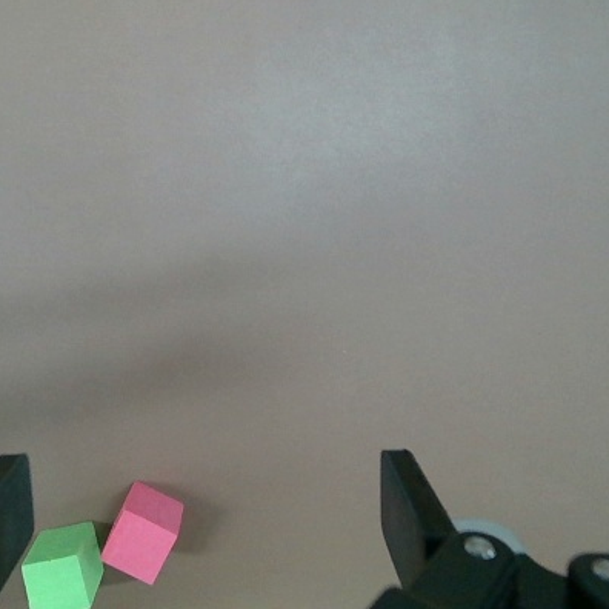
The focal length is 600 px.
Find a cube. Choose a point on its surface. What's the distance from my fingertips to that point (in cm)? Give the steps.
Where the fingertips would meet: at (207, 459), depth ≈ 16.4 cm
Cube: at (142, 539), depth ≈ 58.5 cm
Forward = object depth - fingertip depth = 58.5 - 16.4 = 42.1 cm
Right of the fingertips ≈ -9.2 cm
Down from the fingertips ≈ 23.3 cm
Straight-line distance = sqrt(forward^2 + right^2 + down^2) = sqrt(42.1^2 + (-9.2)^2 + 23.3^2) = 49.0 cm
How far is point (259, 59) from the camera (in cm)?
59.4
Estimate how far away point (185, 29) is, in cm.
59.2
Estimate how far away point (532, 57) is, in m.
0.587
